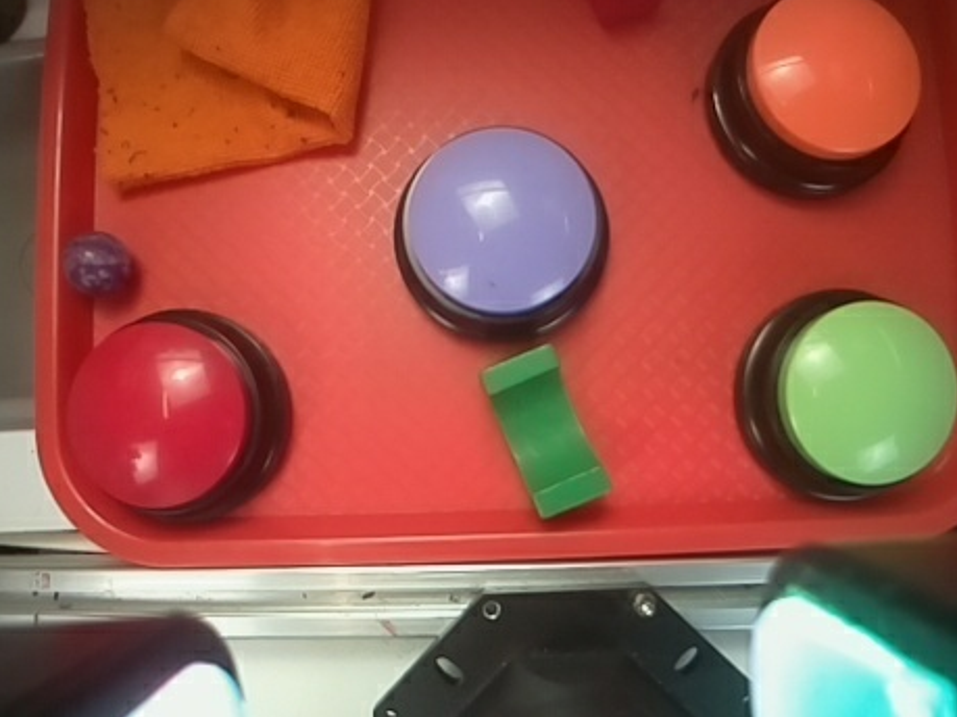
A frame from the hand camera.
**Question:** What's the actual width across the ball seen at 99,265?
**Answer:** 1.1 inches.

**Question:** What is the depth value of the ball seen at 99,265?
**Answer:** 10.5 inches.

